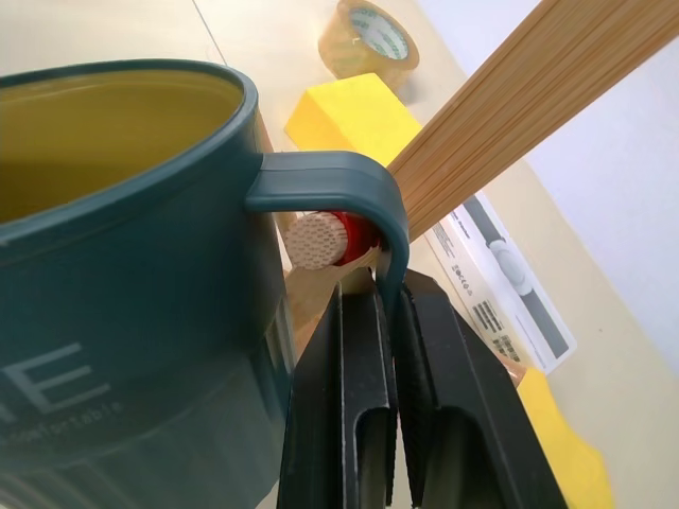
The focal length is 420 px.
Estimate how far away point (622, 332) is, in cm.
48.5
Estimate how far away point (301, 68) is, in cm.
42.1
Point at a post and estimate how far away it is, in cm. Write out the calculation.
Pixel: (508, 118)
Endpoints: (493, 54), (553, 130)
Size in the image = sqrt((553 - 493)**2 + (130 - 54)**2) = 97 px
Physical size ~ 2.2 cm
Depth = focal length * physical size / size in the image = 420 * 2.2 / 97 = 9.5 cm
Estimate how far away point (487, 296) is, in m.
0.36
